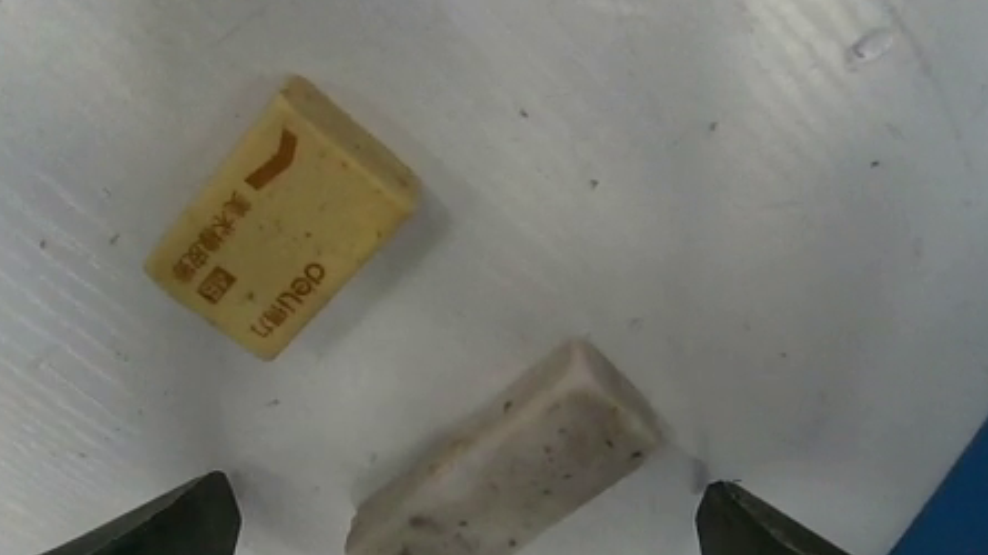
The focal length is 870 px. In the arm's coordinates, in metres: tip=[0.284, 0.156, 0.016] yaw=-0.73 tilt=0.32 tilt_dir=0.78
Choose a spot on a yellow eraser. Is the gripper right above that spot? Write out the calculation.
Yellow eraser: pixel (307, 198)
Spot straight below the gripper: (465, 498)
Gap right in the image ≈ -0.019 m
Gap up in the image ≈ 0.057 m
Image right, in the arm's axes = (cos(yaw), sin(yaw)) = (cos(-0.73), sin(-0.73)) = (0.745, -0.667)
Image up, in the arm's axes = (-sin(yaw), cos(yaw)) = (0.667, 0.745)
Move = gap right × image right + gap up × image up = -0.019 × (0.745, -0.667) + 0.057 × (0.667, 0.745) = (0.024, 0.055) m
Target = tip + move = (0.284, 0.156) + (0.024, 0.055) = (0.308, 0.211) m
Length of the move = √(0.024² + 0.055²) = 0.060 m
Lined up (within 0.02 m)? 0.060 ≥ 0.02, so no
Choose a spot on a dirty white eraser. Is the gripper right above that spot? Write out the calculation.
Dirty white eraser: pixel (573, 427)
Spot straight below the gripper: (465, 498)
Gap right in the image ≈ 0.017 m
Gap up in the image ≈ 0.019 m
Image right, in the arm's axes = (cos(yaw), sin(yaw)) = (cos(-0.73), sin(-0.73)) = (0.745, -0.667)
Image up, in the arm's axes = (-sin(yaw), cos(yaw)) = (0.667, 0.745)
Move = gap right × image right + gap up × image up = 0.017 × (0.745, -0.667) + 0.019 × (0.667, 0.745) = (0.025, 0.003) m
Target = tip + move = (0.284, 0.156) + (0.025, 0.003) = (0.309, 0.159) m
Length of the move = √(0.025² + 0.003²) = 0.025 m
Lined up (within 0.02 m)? 0.025 ≥ 0.02, so no
